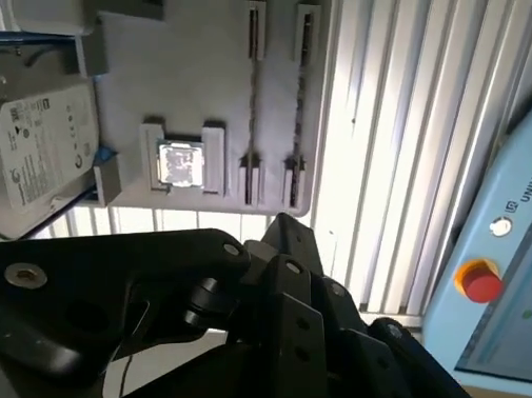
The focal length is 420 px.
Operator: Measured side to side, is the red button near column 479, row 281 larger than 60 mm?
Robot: No
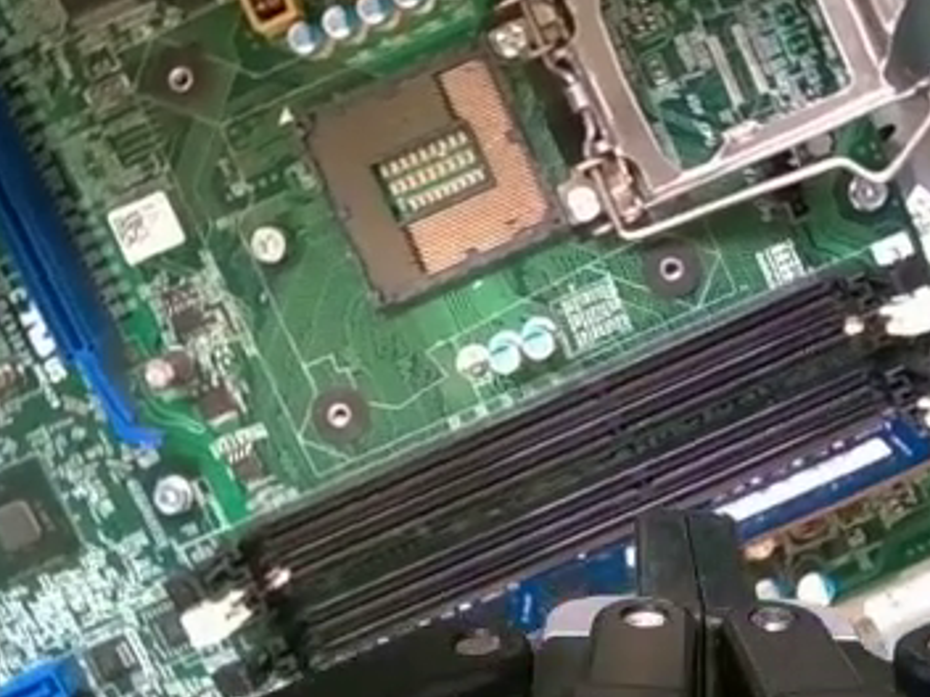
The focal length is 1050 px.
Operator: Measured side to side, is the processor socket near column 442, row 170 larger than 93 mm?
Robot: No
